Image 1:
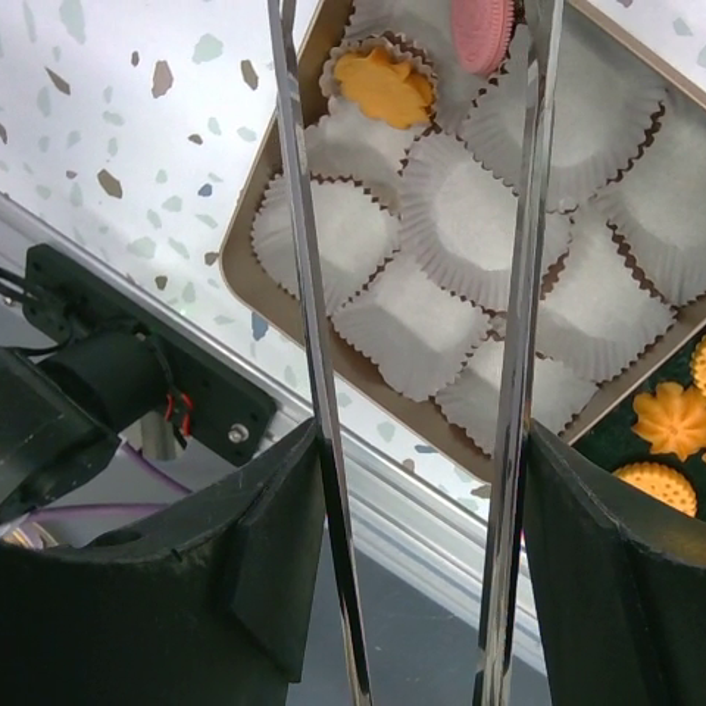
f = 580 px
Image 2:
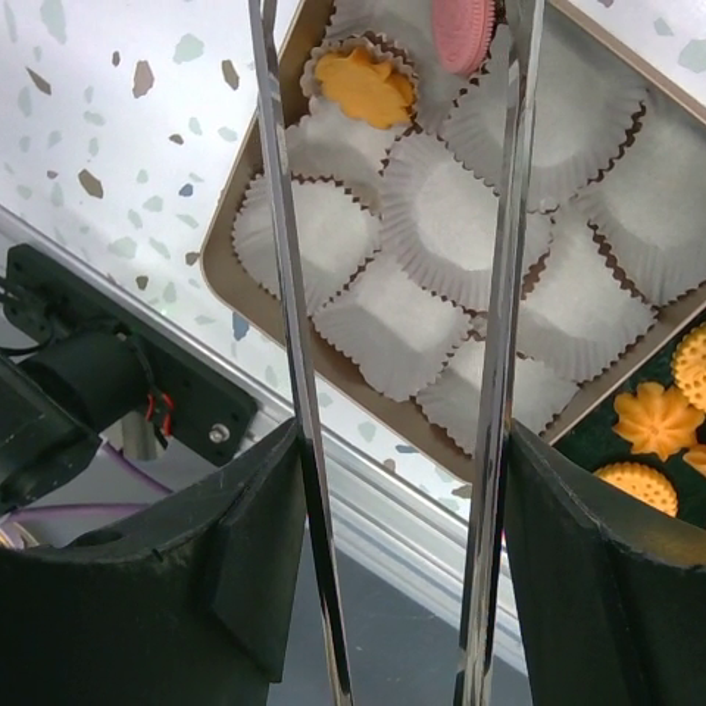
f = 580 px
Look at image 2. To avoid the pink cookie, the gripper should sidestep left.
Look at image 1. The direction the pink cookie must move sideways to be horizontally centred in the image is left.
